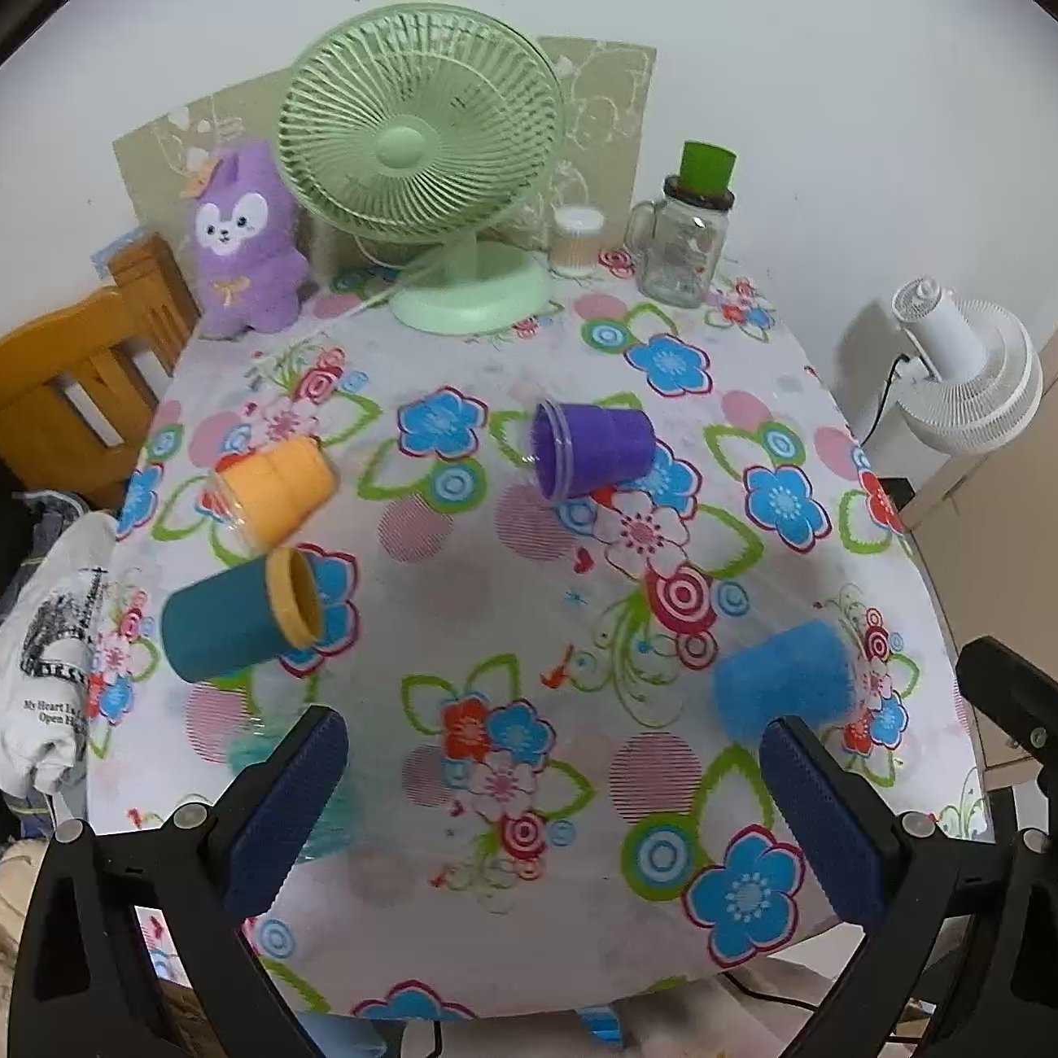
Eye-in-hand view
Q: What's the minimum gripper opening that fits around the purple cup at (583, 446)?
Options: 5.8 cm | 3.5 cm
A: 5.8 cm
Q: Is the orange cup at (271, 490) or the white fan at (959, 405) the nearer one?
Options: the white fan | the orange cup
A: the orange cup
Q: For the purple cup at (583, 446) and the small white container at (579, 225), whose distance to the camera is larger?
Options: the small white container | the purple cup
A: the small white container
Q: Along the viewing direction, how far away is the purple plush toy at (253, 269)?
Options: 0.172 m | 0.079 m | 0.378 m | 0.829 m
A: 0.378 m
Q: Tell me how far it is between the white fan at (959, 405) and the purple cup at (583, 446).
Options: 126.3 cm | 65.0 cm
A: 65.0 cm
